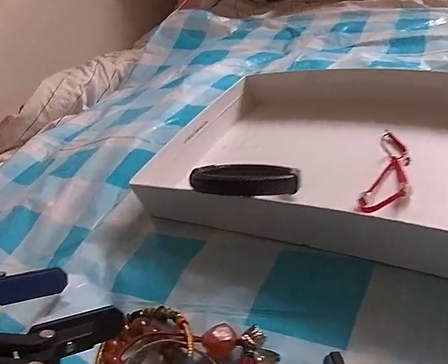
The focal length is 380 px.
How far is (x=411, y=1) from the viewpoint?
624mm

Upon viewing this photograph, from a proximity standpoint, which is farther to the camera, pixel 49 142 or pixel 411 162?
pixel 49 142

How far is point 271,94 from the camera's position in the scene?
0.384 m

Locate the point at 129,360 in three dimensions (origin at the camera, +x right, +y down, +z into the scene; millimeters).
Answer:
(-54, 96, 187)

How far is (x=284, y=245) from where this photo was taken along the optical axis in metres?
0.226

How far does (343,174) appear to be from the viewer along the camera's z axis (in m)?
0.260

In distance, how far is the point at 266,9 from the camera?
2.982 ft

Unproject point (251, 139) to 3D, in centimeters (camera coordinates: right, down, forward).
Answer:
(2.5, -4.0, 34.9)

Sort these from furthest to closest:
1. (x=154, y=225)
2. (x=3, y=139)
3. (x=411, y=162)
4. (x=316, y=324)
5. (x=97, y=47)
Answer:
(x=97, y=47) > (x=3, y=139) > (x=154, y=225) > (x=411, y=162) > (x=316, y=324)

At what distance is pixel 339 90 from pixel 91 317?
28.3 centimetres

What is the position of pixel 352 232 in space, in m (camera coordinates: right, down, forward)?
(0.066, 0.025, 0.186)

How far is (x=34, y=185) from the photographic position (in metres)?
0.446

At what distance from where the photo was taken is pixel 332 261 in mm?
203

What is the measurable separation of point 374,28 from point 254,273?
1.758ft

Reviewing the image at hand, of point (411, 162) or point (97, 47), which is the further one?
point (97, 47)

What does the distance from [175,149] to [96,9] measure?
2.864 feet

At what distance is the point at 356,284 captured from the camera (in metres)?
0.185

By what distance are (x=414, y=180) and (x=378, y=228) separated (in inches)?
3.14

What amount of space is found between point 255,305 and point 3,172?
49.1cm

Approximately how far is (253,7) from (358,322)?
948 millimetres

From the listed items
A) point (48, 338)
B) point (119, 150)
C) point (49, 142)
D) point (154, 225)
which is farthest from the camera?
point (49, 142)

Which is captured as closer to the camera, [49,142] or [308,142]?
[308,142]

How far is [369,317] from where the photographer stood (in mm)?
167
